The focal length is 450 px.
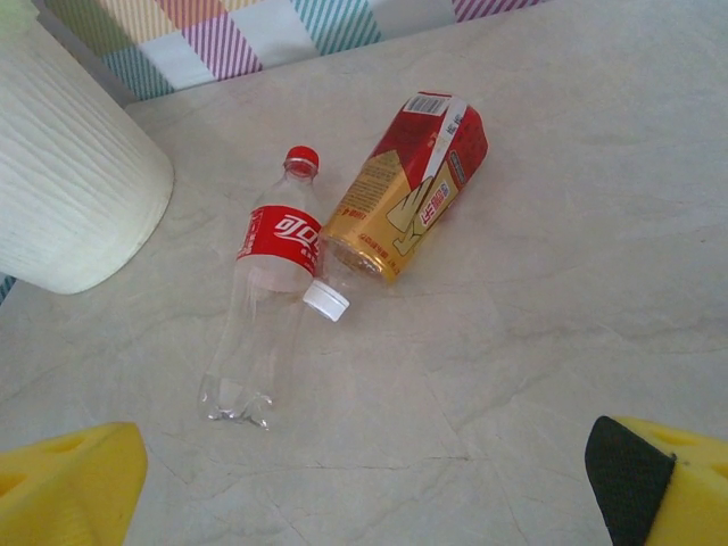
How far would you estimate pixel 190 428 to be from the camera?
0.36 metres

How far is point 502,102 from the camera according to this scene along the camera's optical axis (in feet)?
1.27

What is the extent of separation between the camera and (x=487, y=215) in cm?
33.8

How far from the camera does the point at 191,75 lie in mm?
642

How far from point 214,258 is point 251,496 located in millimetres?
230

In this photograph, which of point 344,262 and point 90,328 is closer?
point 344,262

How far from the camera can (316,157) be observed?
406 mm

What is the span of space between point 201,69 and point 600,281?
0.59 metres

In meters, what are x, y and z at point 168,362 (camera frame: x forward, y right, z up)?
(0.402, -0.172, -0.079)

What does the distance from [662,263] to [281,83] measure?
46.4 centimetres

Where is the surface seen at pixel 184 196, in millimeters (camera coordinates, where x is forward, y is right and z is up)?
(524, -205, 92)

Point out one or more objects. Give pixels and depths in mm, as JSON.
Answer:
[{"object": "red-and-gold bottle", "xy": [404, 188], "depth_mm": 305}, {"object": "red-label bottle", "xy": [267, 300], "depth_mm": 325}]

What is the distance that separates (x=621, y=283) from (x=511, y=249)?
0.238 feet

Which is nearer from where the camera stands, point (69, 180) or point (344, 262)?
point (344, 262)

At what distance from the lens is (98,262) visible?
0.48 meters

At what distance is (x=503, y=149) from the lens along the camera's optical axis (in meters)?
0.36

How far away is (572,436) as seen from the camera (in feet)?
0.80

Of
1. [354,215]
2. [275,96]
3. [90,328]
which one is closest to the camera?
[354,215]
